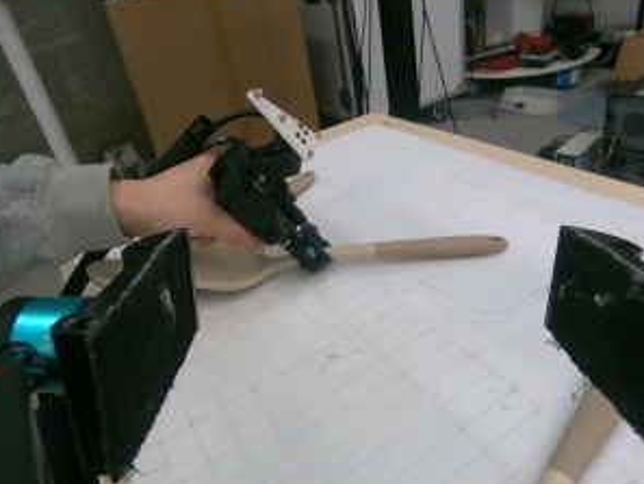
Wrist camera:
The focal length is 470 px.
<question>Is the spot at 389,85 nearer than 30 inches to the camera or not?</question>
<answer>Nope.</answer>
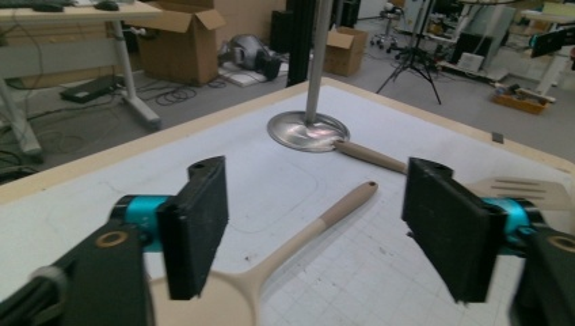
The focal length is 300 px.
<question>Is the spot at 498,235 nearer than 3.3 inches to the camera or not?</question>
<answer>Yep.</answer>
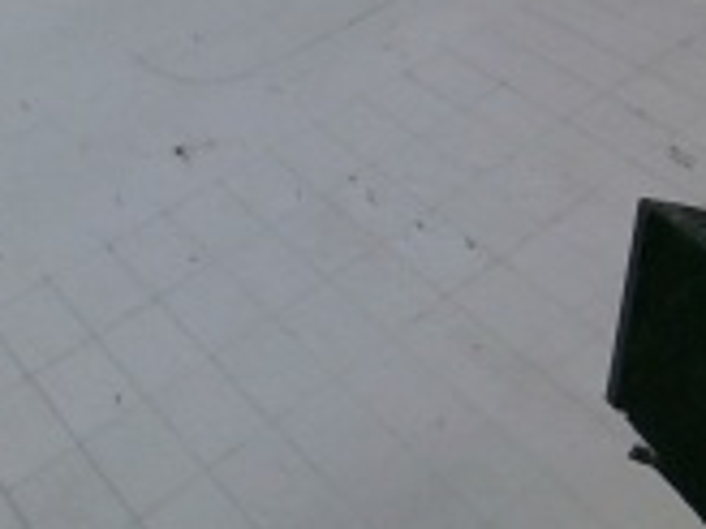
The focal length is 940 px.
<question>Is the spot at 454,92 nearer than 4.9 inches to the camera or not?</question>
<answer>Nope.</answer>
